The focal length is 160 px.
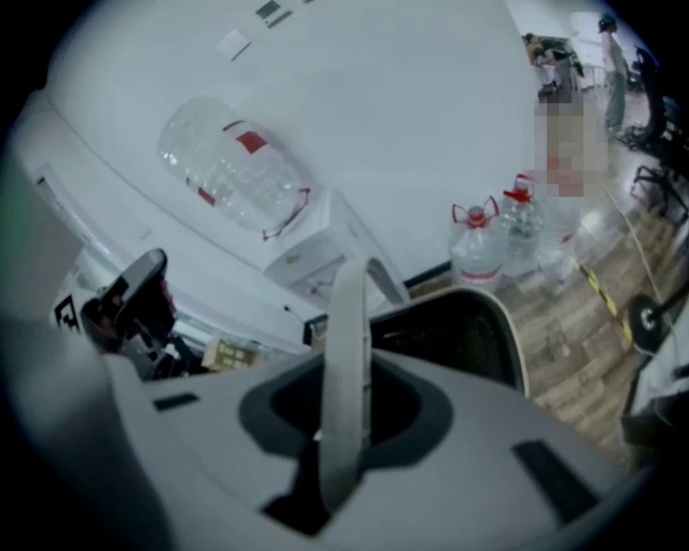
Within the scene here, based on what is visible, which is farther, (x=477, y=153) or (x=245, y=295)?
(x=245, y=295)

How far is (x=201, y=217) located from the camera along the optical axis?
58.7 centimetres

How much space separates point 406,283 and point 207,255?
1214 millimetres

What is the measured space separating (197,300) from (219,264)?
0.253 m

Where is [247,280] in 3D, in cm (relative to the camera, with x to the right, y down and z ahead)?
(-62.6, 5.0, 91.4)

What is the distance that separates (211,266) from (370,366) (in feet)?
3.592

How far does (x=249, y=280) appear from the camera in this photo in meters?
0.916

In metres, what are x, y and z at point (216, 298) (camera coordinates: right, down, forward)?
(-0.807, 0.162, 0.836)

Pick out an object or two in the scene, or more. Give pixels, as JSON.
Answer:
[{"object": "container", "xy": [463, 334]}, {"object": "large clear bottle", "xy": [231, 177]}]

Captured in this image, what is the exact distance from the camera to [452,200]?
0.600m

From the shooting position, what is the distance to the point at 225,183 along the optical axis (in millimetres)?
314

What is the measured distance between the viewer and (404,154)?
47.9 centimetres

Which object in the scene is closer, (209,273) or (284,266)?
(284,266)

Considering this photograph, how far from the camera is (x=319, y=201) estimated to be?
18.93 inches

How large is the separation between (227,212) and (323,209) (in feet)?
0.883

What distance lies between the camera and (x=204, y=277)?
0.799m

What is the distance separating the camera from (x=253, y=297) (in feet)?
3.441

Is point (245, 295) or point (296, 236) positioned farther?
point (245, 295)
